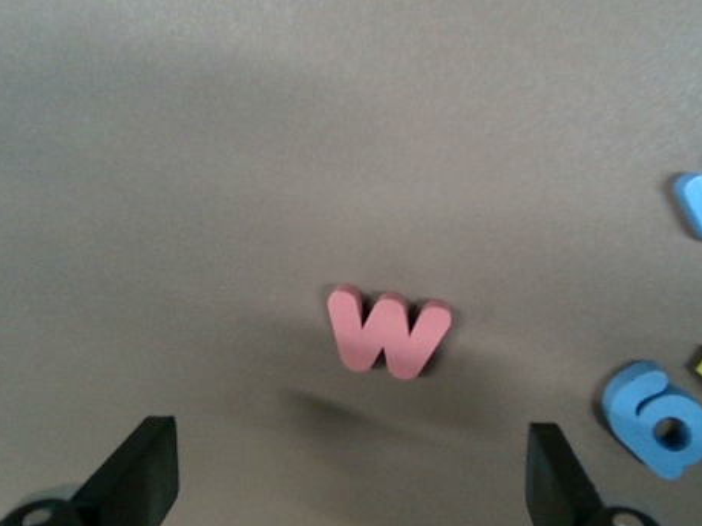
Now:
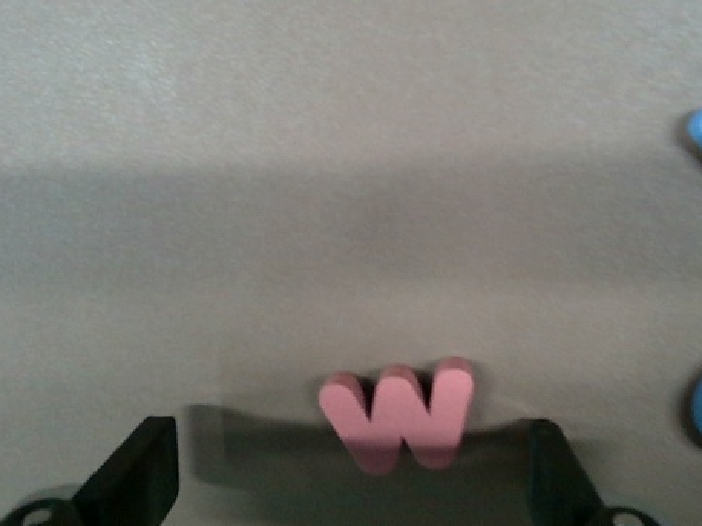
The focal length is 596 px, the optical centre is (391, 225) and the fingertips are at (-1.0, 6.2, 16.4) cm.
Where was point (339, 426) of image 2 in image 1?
[336, 324]
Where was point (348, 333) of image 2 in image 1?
[366, 256]
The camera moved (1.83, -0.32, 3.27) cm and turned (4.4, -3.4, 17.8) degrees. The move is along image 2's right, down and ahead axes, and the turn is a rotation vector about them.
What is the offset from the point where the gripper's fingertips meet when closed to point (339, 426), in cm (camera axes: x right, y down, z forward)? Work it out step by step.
Same point in image 1: (336, 324)
Lens distortion: small
Corrected for the turn = (336, 324) rotated by (-4.4, 3.4, -17.8) degrees = (411, 378)
Shift in x = 411 − 339 = 72 px
Pixels from centre = 411 − 391 = 20 px
Depth = (focal length × move right − pixels from centre × move ahead) / shift = (596 × 1.83 − 20 × 3.27) / 72 = (1090.68 − 65.4) / 72 = 1025.28 / 72 = 14.2 cm
Right of the camera = (x − centre x) × depth / focal length = (339 − 391) × 14.2 / 596 = -1.2 cm
Down from the camera = (y − centre y) × depth / focal length = (426 − 225) × 14.2 / 596 = 4.8 cm
Offset = (right, down, depth) − fingertips = (-1.2, 4.8, 14.2) − (-1.0, 6.2, 16.4) = (-0.2, -1.4, -2.2) cm
Between the fingers? maybe
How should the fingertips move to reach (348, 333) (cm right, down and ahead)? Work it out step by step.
Same point in image 1: (366, 256)
Lens distortion: small
Corrected for the turn = (366, 256) rotated by (-4.4, 3.4, -17.8) degrees = (419, 302)
Shift in x = 419 − 348 = 71 px
Pixels from centre = 419 − 391 = 28 px
Depth = (focal length × move right − pixels from centre × move ahead) / shift = (596 × 1.83 − 28 × 3.27) / 71 = (1090.68 − 91.56) / 71 = 999.12 / 71 = 14.1 cm
Right of the camera = (x − centre x) × depth / focal length = (348 − 391) × 14.1 / 596 = -1.0 cm
Down from the camera = (y − centre y) × depth / focal length = (333 − 225) × 14.1 / 596 = 2.6 cm
Offset = (right, down, depth) − fingertips = (-1.0, 2.6, 14.1) − (-1.0, 6.2, 16.4) = (0.0, -3.6, -2.3) cm
Between the fingers? no
